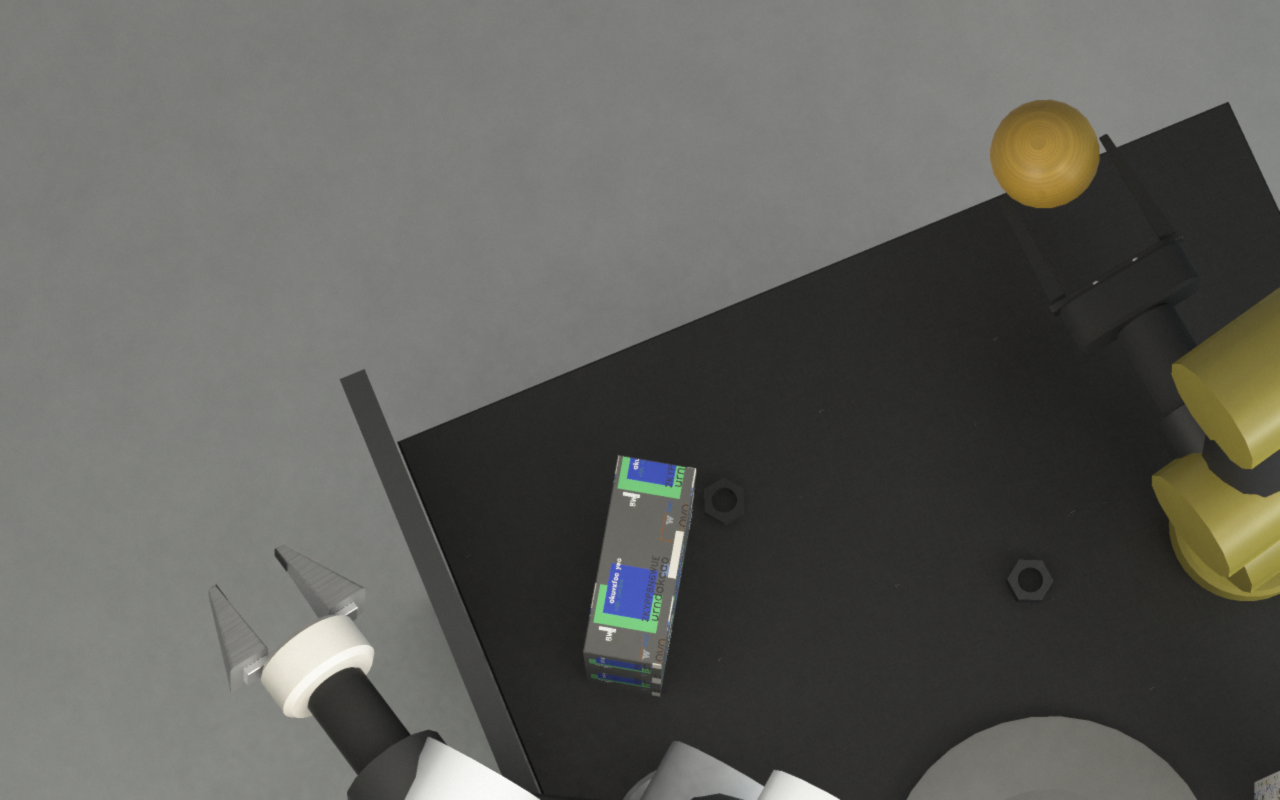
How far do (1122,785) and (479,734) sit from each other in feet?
3.458

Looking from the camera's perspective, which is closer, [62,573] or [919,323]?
[919,323]

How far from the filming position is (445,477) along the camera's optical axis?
2777 millimetres

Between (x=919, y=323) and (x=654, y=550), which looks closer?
(x=654, y=550)

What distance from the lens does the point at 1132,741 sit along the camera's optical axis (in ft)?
8.913

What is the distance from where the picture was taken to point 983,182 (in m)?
3.730

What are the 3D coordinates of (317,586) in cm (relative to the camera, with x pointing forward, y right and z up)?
(248.5, -23.3, -13.5)

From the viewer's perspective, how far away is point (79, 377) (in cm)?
368.9

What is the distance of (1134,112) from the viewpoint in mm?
3745

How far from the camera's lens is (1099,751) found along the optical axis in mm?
2720

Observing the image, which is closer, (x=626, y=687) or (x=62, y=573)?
(x=626, y=687)

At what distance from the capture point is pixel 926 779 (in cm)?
271.1

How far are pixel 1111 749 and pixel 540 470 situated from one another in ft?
1.666

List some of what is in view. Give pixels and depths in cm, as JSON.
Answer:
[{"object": "nut", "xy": [1039, 571], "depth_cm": 274.5}]

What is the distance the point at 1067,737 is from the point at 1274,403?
1.410 feet

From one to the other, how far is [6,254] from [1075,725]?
1492 mm

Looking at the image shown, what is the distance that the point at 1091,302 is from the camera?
2556 millimetres

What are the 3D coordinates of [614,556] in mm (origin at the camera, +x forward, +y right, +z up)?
(2544, -19, -116)
